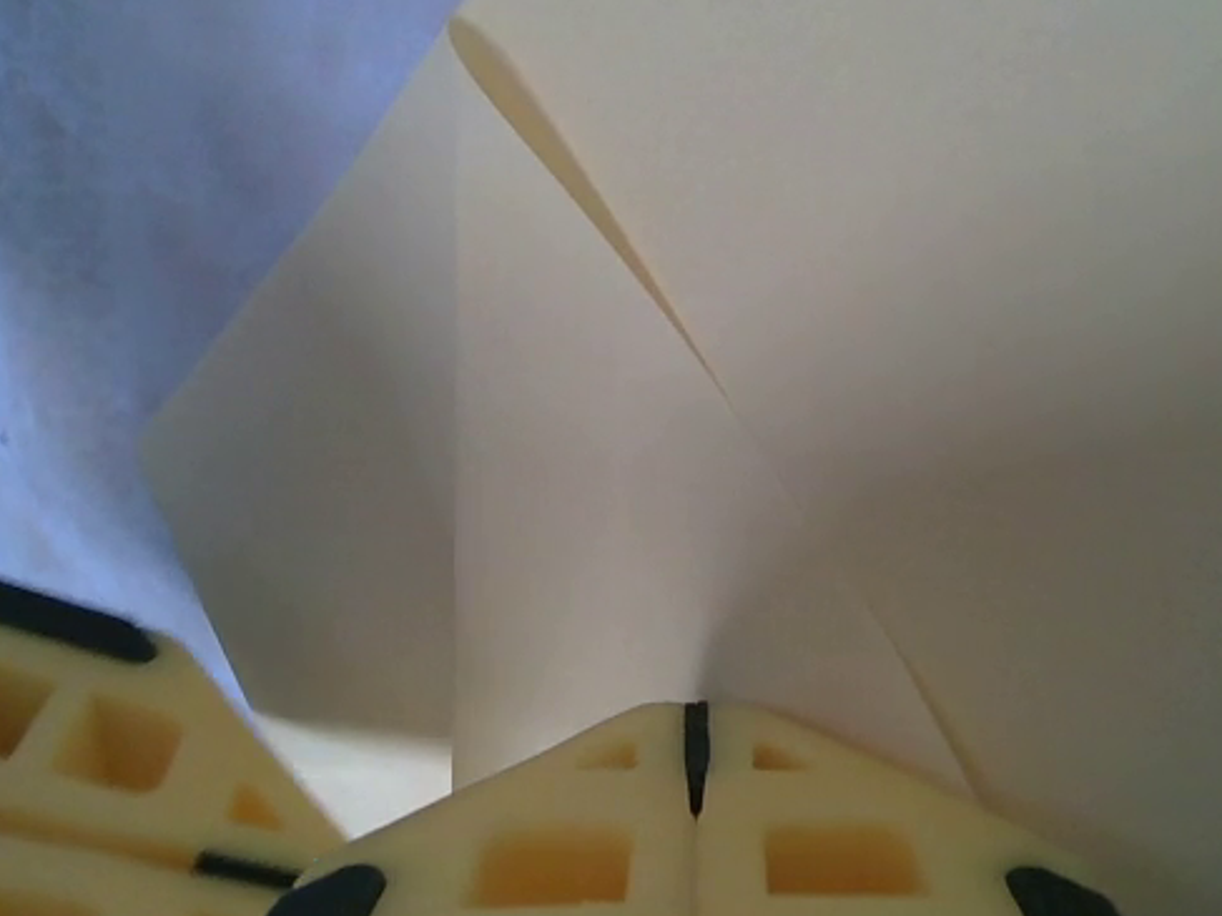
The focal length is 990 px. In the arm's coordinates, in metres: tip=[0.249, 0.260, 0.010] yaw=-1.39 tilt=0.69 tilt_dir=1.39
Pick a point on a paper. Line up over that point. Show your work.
Paper: pixel (947, 279)
Going straight down, the gripper lands at: (718, 747)
Error right in the picture: about 0.021 m
Error up in the picture: about 0.047 m
Picture right, in the arm's axes = (cos(yaw), sin(yaw)) = (cos(-1.39), sin(-1.39)) = (0.180, -0.984)
Picture up, in the arm's axes = (-sin(yaw), cos(yaw)) = (0.984, 0.180)
Move = error right * picture right + error up * picture up = 0.021 * (0.180, -0.984) + 0.047 * (0.984, 0.180) = (0.050, -0.012) m
Target = tip + move = (0.249, 0.260) + (0.050, -0.012) = (0.299, 0.248) m
Distance to move = sqrt(0.050^2 + (-0.012)^2) = 0.051 m
Lined up already (within 0.02 m)? 0.051 >= 0.02, so no
